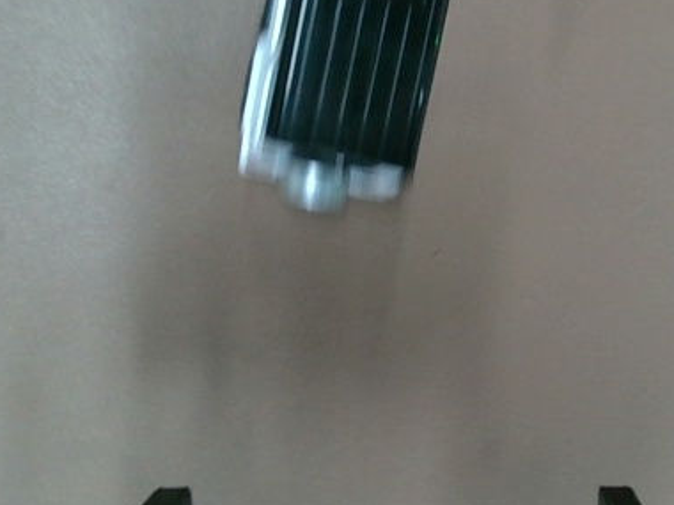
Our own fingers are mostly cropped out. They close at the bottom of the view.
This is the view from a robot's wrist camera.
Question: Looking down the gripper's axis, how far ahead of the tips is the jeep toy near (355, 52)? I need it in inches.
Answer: 0.6 in or so.

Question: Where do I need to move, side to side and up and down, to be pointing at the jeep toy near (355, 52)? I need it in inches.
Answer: Translate 0.4 in left and 4.2 in up.

